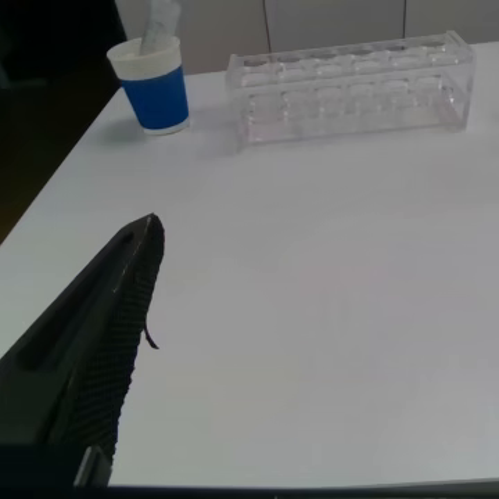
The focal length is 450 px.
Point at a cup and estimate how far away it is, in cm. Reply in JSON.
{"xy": [150, 74], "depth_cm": 46.7}
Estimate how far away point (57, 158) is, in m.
2.216
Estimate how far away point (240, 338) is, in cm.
28.6
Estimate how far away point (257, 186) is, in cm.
41.5
